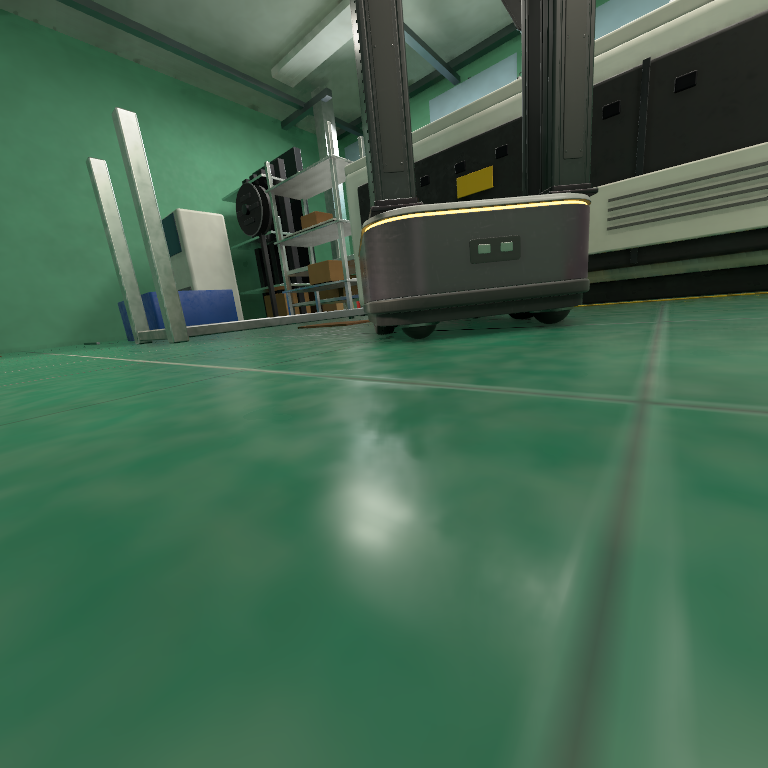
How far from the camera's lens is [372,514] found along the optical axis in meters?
0.13

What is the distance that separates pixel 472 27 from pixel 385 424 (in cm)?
646.9

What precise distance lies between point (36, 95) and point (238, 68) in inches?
95.39

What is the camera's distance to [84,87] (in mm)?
3992

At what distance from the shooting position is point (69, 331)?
13.245 feet

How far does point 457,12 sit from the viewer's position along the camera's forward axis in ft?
13.66

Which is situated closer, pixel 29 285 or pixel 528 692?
pixel 528 692

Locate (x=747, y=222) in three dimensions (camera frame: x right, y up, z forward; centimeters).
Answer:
(104.0, 46.2, 94.9)

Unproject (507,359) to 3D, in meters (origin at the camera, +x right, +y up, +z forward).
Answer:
(0.146, 0.029, 0.393)

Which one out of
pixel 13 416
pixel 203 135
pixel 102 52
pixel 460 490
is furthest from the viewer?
pixel 203 135

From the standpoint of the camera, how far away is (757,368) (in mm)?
256

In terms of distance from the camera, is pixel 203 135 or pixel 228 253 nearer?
pixel 228 253

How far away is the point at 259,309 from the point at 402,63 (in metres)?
5.83

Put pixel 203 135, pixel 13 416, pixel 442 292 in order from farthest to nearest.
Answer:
pixel 203 135 > pixel 442 292 > pixel 13 416

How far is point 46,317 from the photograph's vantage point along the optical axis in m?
3.88

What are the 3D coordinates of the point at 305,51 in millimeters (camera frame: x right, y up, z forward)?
(-1040, 4407, 4395)

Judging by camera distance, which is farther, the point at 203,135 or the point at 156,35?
the point at 203,135

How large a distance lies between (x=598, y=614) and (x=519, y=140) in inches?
63.45

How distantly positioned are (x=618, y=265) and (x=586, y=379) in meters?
1.19

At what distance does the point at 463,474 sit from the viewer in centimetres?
14.8

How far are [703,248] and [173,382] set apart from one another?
4.812 ft

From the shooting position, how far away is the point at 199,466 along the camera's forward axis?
0.19 meters

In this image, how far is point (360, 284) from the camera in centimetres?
197.4
